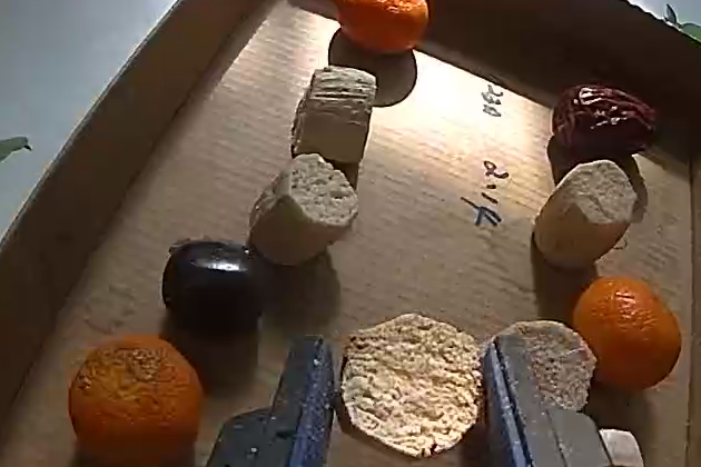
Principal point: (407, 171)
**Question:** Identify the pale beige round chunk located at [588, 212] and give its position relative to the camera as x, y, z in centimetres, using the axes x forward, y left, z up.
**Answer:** (20.0, -5.3, -1.1)

